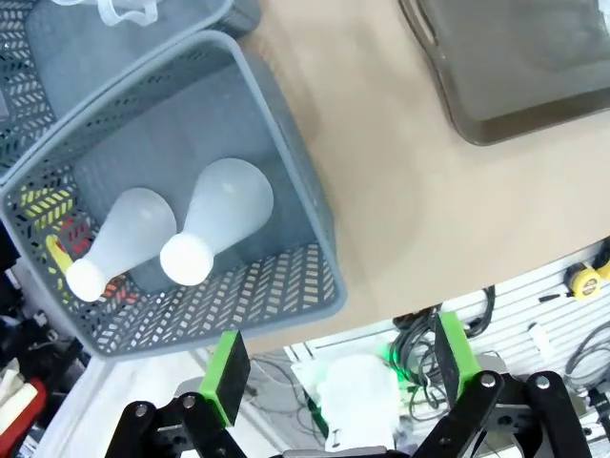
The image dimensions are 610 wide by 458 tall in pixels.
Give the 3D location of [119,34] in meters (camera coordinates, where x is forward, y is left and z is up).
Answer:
(0.288, 0.199, 0.213)

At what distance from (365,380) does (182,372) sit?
1.246 metres

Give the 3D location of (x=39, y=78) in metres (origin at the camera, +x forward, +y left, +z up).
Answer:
(0.310, 0.336, 0.196)

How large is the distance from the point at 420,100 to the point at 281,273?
0.719 feet

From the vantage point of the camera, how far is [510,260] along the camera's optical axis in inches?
14.57

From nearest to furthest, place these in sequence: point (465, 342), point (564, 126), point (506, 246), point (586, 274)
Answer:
point (465, 342) < point (564, 126) < point (506, 246) < point (586, 274)

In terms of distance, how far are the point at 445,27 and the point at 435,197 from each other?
17.6 cm

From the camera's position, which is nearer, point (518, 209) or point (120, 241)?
point (120, 241)

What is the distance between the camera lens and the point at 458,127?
28.4 centimetres

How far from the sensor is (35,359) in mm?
1586

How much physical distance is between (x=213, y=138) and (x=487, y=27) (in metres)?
0.298

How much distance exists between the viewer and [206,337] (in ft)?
0.976

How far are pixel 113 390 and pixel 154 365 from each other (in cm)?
23.3

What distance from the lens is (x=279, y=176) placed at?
34.8 cm

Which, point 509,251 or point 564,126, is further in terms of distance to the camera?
point 509,251

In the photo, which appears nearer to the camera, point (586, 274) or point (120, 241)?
point (120, 241)

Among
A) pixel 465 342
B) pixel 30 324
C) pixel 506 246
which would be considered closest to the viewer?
pixel 465 342

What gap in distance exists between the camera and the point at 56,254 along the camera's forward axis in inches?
12.75

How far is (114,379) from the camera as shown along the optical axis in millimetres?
1326

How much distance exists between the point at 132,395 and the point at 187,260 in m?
1.328

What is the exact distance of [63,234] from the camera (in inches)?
13.38

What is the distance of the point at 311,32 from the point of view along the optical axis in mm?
287

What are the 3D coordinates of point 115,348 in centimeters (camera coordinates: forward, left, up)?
(34.1, 21.8, -13.1)
